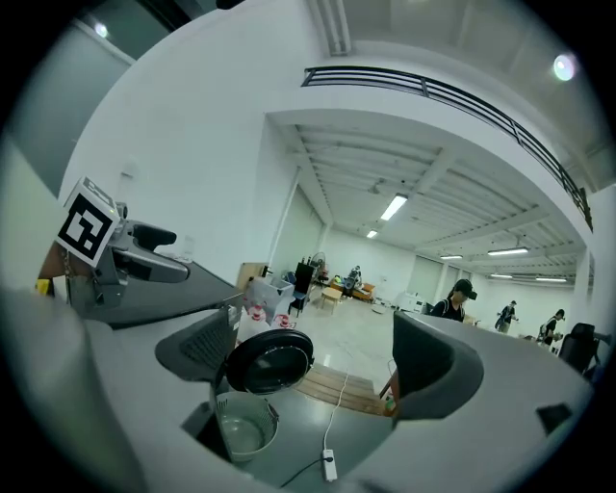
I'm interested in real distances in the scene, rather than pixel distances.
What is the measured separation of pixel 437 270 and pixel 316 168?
20.906ft

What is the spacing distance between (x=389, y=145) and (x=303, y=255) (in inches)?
145.59

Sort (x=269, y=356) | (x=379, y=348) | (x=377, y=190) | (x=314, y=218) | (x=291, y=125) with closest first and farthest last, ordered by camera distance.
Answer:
(x=269, y=356) < (x=291, y=125) < (x=377, y=190) < (x=379, y=348) < (x=314, y=218)

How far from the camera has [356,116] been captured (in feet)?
3.363

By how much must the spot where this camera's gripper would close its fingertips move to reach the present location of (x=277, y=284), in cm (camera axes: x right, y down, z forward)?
(-46.6, 59.3, 208.8)

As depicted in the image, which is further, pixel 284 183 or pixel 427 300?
pixel 427 300

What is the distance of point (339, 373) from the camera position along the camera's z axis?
1350 mm

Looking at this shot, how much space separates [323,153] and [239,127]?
141.8 centimetres

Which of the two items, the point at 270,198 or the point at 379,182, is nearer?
the point at 270,198

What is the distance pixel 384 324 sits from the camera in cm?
353.3

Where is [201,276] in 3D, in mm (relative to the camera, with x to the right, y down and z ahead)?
(-476, 150, 556)

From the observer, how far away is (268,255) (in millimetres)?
2270

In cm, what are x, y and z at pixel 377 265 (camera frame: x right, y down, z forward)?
(289.9, 90.9, 562.6)

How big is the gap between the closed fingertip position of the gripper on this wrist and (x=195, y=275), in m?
0.662

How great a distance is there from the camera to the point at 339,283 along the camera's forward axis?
5716 mm

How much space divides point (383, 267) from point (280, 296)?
518.5cm

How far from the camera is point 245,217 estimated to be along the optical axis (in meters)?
1.559

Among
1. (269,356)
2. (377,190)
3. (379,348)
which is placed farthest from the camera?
(379,348)

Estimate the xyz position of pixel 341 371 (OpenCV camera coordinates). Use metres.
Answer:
(0.432, 1.657, 1.491)

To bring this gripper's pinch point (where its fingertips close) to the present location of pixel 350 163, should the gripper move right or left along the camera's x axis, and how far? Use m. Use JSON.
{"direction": "right", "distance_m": 0.697}

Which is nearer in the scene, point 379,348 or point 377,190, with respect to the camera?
point 377,190

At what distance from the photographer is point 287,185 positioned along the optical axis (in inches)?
87.86

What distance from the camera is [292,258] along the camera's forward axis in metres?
3.707

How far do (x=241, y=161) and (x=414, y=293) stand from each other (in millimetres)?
6946

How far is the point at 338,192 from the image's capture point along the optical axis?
3299 mm

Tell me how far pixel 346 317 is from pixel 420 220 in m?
3.124

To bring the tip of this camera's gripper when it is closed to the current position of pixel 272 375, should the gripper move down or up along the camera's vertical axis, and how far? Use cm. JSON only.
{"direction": "down", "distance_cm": 59.3}
